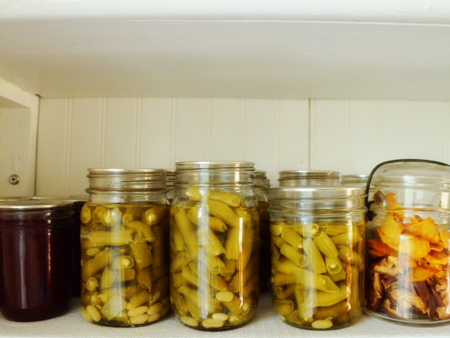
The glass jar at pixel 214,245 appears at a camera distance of 13.8 inches.
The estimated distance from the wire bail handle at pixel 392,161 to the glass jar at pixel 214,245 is 8.4 inches.
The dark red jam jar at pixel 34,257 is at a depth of 14.4 inches.
